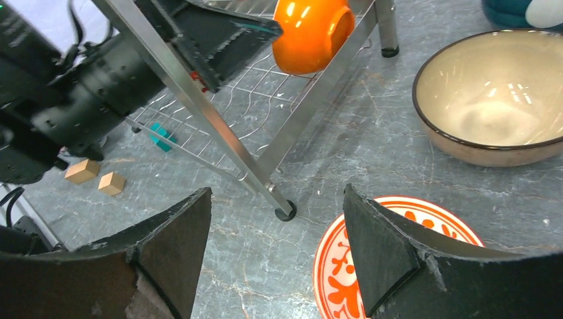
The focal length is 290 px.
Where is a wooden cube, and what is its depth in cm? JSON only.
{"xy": [83, 171], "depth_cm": 50.1}
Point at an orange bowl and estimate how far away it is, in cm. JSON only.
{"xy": [315, 21], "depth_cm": 29.5}
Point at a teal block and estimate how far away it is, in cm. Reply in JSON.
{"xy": [155, 127], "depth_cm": 48.3}
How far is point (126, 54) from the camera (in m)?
0.220
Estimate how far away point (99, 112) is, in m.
0.228
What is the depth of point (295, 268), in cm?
28.0
